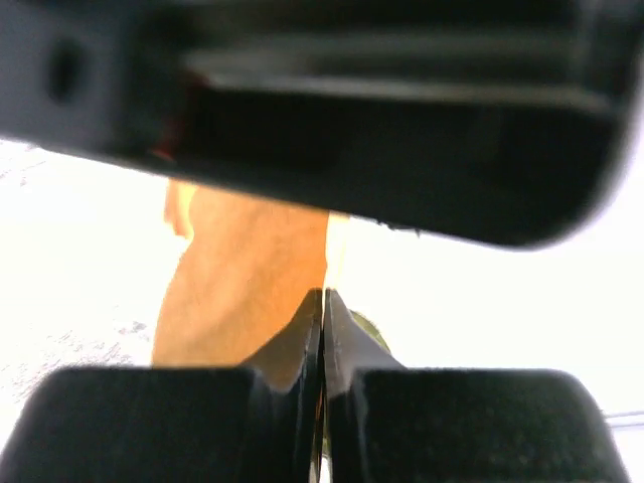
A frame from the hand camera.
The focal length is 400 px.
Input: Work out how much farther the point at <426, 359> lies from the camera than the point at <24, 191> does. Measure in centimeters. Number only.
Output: 23.8
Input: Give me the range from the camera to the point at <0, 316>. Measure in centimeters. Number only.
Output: 33.6
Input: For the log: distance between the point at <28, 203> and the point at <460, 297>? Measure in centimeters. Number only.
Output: 68.1
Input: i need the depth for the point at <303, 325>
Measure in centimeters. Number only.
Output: 10.1
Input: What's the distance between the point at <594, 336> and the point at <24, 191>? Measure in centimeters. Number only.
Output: 89.6
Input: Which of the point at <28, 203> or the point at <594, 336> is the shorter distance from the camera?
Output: point at <28, 203>
